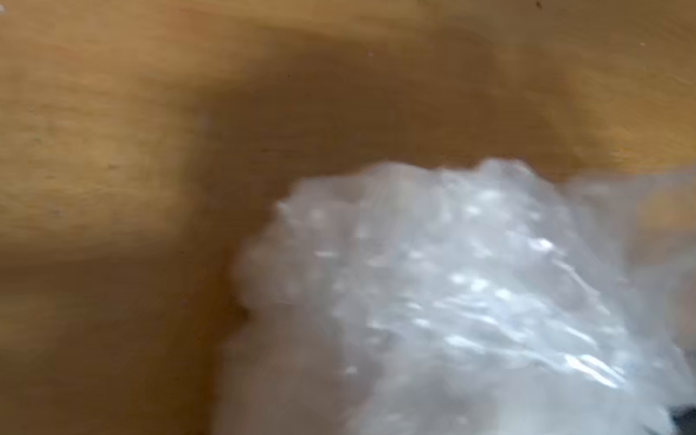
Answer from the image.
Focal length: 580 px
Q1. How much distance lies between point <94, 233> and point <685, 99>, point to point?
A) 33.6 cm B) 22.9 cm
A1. A) 33.6 cm

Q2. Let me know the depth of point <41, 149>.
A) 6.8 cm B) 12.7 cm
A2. B) 12.7 cm

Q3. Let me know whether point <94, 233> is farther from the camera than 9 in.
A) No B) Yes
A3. A) No

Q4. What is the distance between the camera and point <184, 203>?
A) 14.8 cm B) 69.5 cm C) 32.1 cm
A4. A) 14.8 cm

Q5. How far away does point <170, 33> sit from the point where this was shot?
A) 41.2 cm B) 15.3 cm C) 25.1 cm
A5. B) 15.3 cm

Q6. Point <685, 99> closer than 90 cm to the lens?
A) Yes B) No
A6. A) Yes

